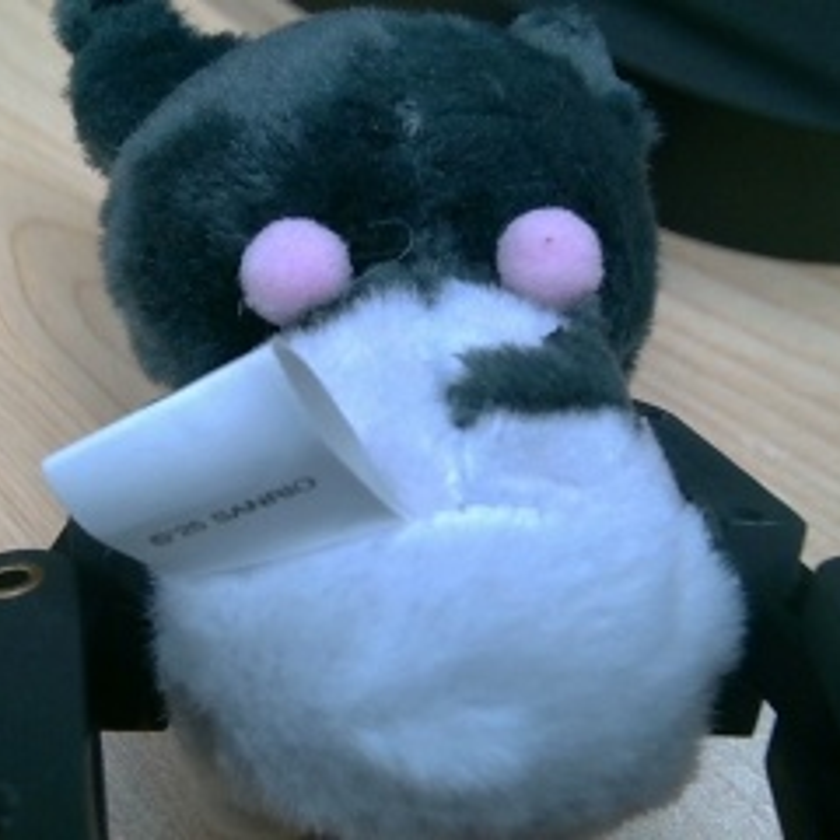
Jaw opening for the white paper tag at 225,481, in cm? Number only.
1.6
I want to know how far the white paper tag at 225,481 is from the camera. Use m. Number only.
0.060
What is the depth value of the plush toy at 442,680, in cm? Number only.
5.9
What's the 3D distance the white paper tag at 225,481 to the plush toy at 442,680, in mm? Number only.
23
